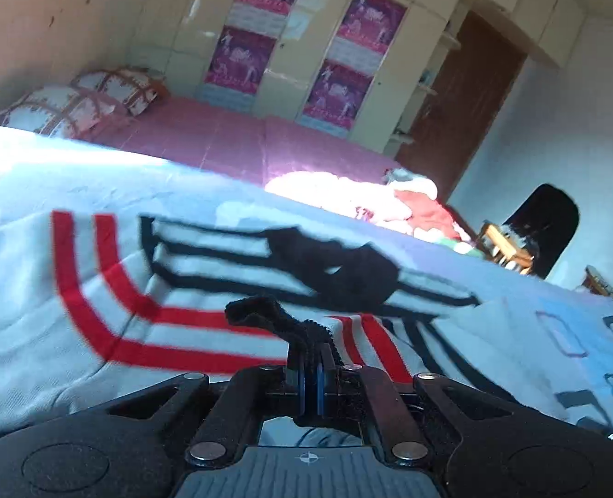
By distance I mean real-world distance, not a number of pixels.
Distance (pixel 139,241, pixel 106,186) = 11 cm
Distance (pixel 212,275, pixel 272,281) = 5 cm
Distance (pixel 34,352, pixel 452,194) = 387 cm
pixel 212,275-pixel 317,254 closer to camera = pixel 212,275
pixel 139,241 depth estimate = 25 cm
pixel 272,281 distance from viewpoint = 28 cm
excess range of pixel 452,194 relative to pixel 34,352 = 339 cm
